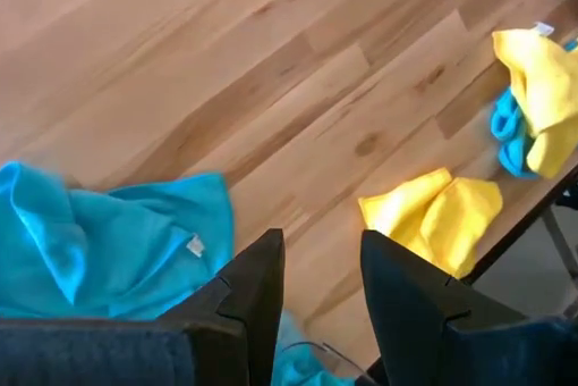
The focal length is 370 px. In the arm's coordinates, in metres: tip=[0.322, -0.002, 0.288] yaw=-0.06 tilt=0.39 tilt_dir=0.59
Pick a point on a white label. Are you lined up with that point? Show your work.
White label: at (196, 248)
Going straight down, the gripper lands at: (217, 172)
Error right in the picture ≈ -0.023 m
Error up in the picture ≈ -0.078 m
Picture right, in the arm's axes = (cos(yaw), sin(yaw)) = (cos(-0.06), sin(-0.06)) = (0.998, -0.060)
Picture up, in the arm's axes = (-sin(yaw), cos(yaw)) = (0.060, 0.998)
Move = error right × picture right + error up × picture up = -0.023 × (0.998, -0.060) + (-0.078) × (0.060, 0.998) = (-0.028, -0.076) m
Goal = tip + move = (0.322, -0.002) + (-0.028, -0.076) = (0.294, -0.078) m
Distance to move = √((-0.028)² + (-0.076)²) = 0.081 m
Lined up (within 0.02 m)? 0.081 ≥ 0.02, so no
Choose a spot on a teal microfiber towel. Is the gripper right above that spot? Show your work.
Teal microfiber towel: at (73, 253)
Going straight down, the gripper lands at: (217, 172)
Error right in the picture ≈ -0.132 m
Error up in the picture ≈ -0.067 m
Picture right, in the arm's axes = (cos(yaw), sin(yaw)) = (cos(-0.06), sin(-0.06)) = (0.998, -0.060)
Picture up, in the arm's axes = (-sin(yaw), cos(yaw)) = (0.060, 0.998)
Move = error right × picture right + error up × picture up = -0.132 × (0.998, -0.060) + (-0.067) × (0.060, 0.998) = (-0.136, -0.059) m
Goal = tip + move = (0.322, -0.002) + (-0.136, -0.059) = (0.186, -0.061) m
Distance to move = √((-0.136)² + (-0.059)²) = 0.148 m
Lined up (within 0.02 m)? 0.148 ≥ 0.02, so no
